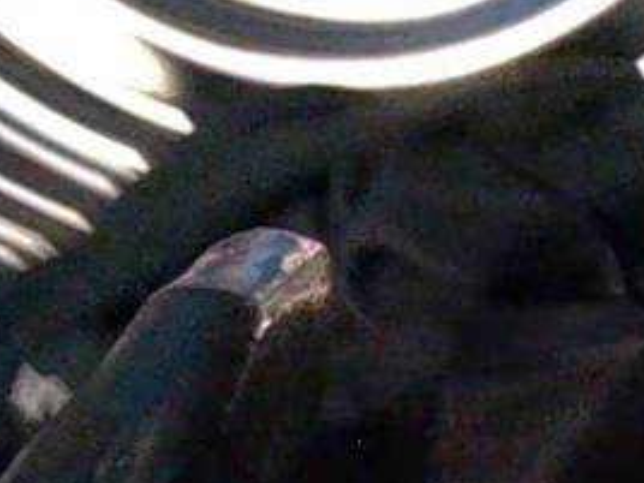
Input: how about pixel column 308, row 169, is it farther than 480mm from the camera
Output: no
Input: Can you tell how much farther the camera is from pixel column 87, row 159 than from pixel column 99, row 438?
Output: 375mm
Input: How far is pixel column 436, row 200 from me, looking through this camera?
Output: 231mm
Input: Which one's nearer, pixel column 39, row 80 or pixel column 265, row 193?
Output: pixel column 265, row 193
Input: Pixel column 260, row 207 is how far from the camera?
Output: 268mm
